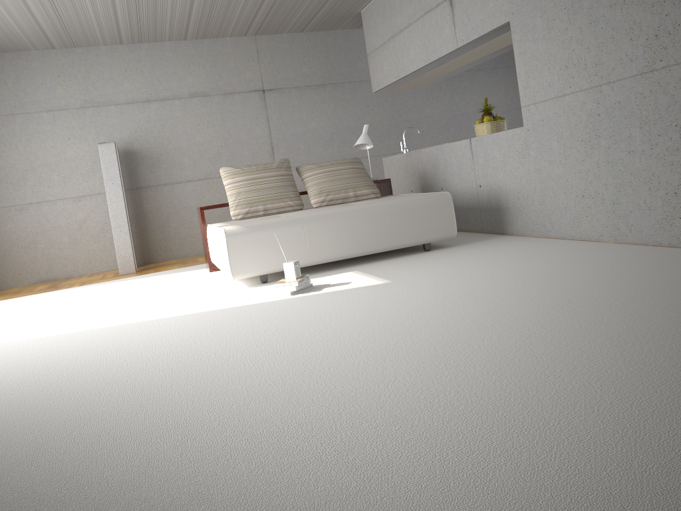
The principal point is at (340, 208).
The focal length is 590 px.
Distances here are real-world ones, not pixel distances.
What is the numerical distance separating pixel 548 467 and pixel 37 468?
156 cm

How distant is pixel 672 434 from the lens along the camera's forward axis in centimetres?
150

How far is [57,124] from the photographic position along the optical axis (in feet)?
26.6

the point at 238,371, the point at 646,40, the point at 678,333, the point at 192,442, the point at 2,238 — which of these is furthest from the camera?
the point at 2,238

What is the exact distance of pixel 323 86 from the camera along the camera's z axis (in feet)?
30.4

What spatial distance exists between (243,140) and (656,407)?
7741mm

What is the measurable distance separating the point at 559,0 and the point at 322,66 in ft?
16.7

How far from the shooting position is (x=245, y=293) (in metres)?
4.65

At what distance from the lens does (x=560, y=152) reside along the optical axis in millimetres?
4885

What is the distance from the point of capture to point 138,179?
27.6 feet

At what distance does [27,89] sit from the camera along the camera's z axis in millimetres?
7984

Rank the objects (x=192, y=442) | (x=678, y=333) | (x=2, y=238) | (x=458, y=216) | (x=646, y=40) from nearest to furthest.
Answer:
(x=192, y=442)
(x=678, y=333)
(x=646, y=40)
(x=458, y=216)
(x=2, y=238)

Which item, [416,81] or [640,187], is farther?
[416,81]

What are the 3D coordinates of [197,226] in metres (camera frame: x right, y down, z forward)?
(-2.10, 0.27, 8.67)

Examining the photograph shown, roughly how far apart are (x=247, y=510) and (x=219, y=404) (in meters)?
0.80

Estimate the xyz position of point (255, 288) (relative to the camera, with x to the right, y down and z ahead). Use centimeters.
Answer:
(-70, 66, 484)

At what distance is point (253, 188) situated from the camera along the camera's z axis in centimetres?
627

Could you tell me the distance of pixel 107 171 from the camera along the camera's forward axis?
7.40 meters

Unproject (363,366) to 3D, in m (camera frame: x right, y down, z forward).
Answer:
(0.09, 0.65, 2.42)

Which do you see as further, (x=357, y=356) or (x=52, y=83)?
(x=52, y=83)

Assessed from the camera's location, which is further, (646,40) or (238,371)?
(646,40)

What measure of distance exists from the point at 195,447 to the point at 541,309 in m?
1.79

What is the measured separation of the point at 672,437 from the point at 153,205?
7.86m
